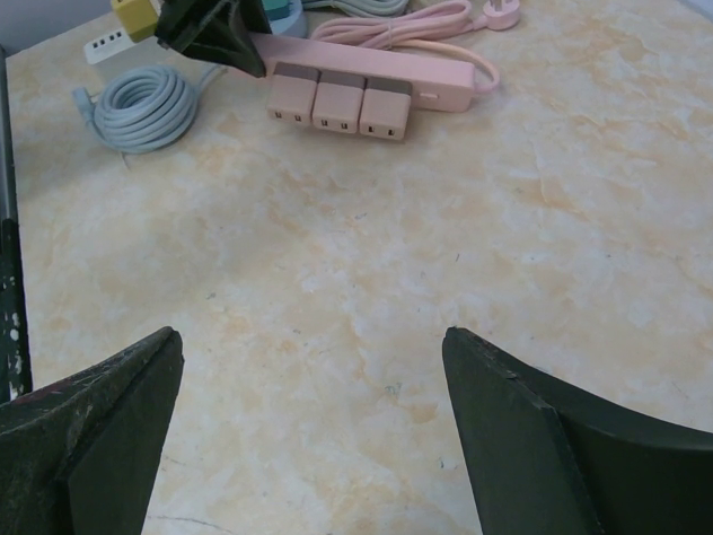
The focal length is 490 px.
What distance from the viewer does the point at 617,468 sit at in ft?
0.215

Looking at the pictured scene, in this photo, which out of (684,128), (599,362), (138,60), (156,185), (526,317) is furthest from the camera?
(138,60)

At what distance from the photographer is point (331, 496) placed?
31.8 cm

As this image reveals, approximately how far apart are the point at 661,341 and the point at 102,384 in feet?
1.173

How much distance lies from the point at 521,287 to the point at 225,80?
1.296ft

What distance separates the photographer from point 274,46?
0.438m

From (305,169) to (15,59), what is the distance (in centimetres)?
49.5

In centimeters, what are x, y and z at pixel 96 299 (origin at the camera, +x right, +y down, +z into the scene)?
(-23.3, 2.9, 42.1)

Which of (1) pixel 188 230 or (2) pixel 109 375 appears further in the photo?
(1) pixel 188 230

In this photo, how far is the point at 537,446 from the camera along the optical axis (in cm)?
8.8

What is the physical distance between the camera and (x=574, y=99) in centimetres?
45.9

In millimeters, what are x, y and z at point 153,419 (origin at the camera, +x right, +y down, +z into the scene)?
(-52, 39, 121)

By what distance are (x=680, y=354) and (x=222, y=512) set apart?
324mm

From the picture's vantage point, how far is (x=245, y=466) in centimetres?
33.4

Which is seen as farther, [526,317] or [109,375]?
[526,317]

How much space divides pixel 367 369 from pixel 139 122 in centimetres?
33.7

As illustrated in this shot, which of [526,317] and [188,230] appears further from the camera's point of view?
[188,230]

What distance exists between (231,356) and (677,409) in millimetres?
308

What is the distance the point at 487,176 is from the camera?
1.408ft

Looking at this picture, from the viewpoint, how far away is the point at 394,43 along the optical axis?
1.727ft

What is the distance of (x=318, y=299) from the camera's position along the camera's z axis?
0.392 meters

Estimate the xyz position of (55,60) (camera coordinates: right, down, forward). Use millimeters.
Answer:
(-400, -275, 621)

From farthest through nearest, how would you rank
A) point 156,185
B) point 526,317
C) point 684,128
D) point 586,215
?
point 156,185 → point 684,128 → point 586,215 → point 526,317
